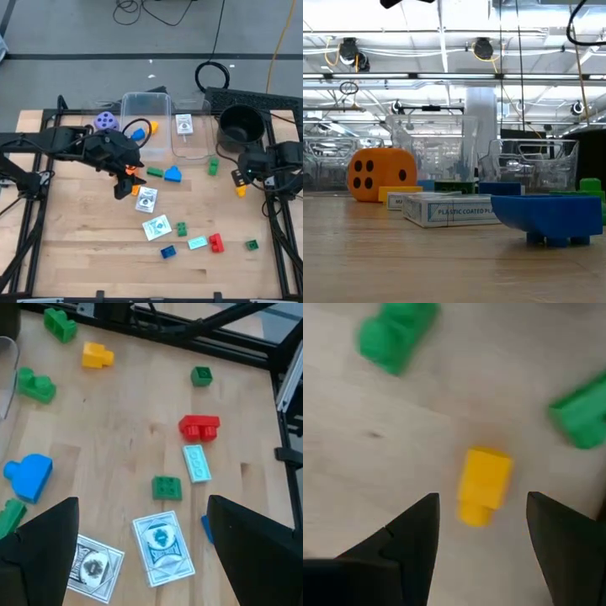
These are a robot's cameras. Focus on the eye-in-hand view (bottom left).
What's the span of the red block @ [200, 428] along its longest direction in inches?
2.7 inches.

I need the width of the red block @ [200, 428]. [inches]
1.8 inches.

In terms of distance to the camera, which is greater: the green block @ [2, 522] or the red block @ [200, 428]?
The red block.

